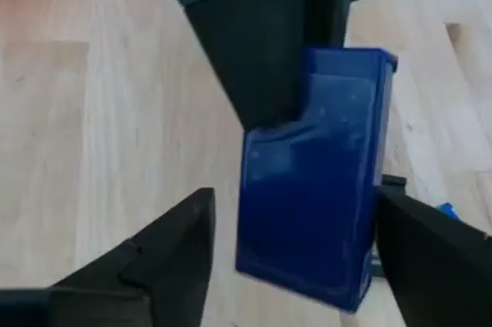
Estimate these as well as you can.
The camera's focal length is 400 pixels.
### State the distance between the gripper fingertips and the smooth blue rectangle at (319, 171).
2.2 cm from the fingertips.

